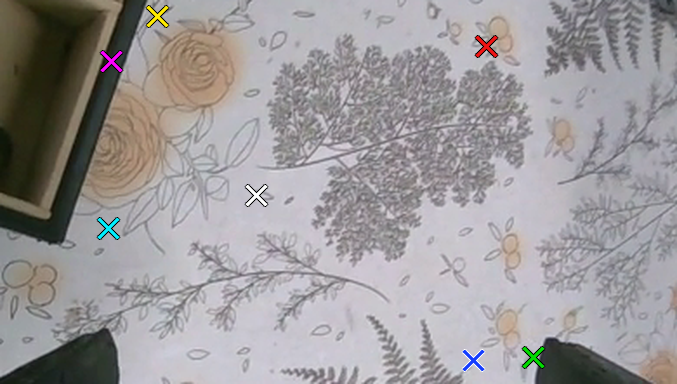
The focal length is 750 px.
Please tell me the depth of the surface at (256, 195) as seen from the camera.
~27.7 centimeters
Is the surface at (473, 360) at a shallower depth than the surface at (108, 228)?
no
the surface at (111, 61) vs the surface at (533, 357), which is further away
the surface at (533, 357)
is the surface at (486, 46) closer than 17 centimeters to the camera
no
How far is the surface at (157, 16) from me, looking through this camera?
~25.7 centimeters
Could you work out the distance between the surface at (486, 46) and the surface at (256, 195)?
~12.8 centimeters
